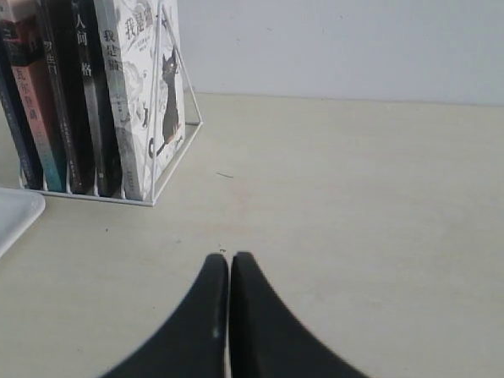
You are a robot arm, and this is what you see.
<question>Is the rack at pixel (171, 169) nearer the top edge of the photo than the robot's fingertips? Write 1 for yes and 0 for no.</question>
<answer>1</answer>
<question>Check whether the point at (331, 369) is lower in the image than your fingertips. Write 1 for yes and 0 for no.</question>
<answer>1</answer>
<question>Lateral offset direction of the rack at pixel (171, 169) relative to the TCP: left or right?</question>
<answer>left</answer>
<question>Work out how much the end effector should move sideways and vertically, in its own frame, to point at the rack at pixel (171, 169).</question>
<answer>69 mm to the left and 102 mm down</answer>
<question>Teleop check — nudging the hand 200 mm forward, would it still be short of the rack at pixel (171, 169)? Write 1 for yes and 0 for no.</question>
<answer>1</answer>
